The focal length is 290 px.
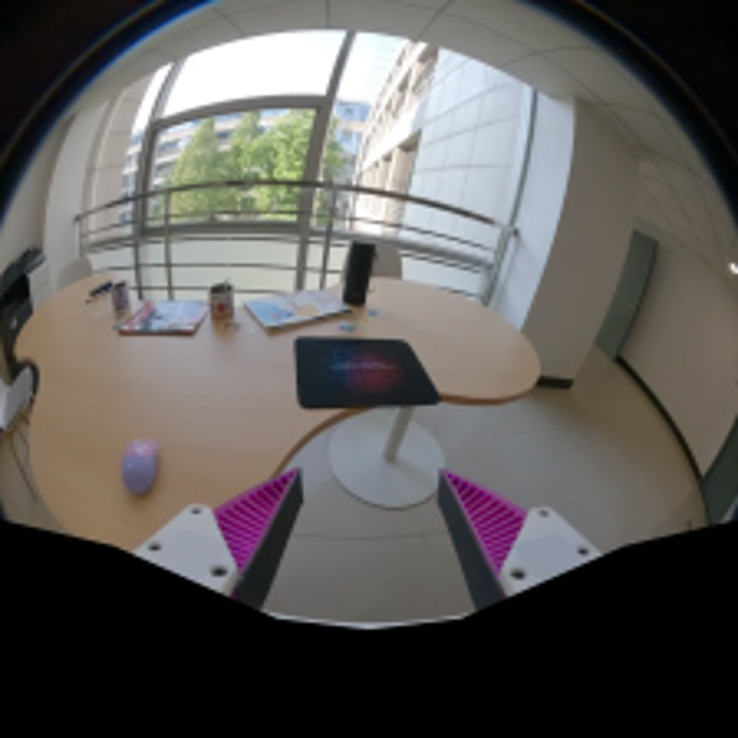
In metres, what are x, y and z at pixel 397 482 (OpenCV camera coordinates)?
(0.126, 0.523, 1.244)

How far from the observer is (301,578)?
818mm

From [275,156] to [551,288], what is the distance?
7.059 feet

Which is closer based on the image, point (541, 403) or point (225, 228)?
point (225, 228)

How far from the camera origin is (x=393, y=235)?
2.017 meters

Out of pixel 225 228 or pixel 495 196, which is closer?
pixel 225 228

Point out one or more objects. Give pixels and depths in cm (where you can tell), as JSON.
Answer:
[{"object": "dark mouse mat", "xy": [367, 370], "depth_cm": 64.0}, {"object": "window", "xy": [248, 149]}]

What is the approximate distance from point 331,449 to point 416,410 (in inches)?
24.19

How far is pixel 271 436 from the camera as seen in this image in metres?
0.446

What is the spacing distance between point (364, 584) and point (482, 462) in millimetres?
920

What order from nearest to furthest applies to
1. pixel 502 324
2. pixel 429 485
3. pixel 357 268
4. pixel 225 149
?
pixel 357 268 → pixel 502 324 → pixel 429 485 → pixel 225 149

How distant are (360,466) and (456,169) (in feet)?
8.496

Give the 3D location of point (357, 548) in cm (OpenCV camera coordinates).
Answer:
(-4.7, 70.3, 96.4)

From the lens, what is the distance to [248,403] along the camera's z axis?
496 mm

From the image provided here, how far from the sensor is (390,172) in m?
2.018

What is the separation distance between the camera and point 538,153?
1.408 m

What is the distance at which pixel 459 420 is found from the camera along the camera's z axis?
1690 mm

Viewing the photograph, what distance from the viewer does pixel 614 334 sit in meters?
3.218
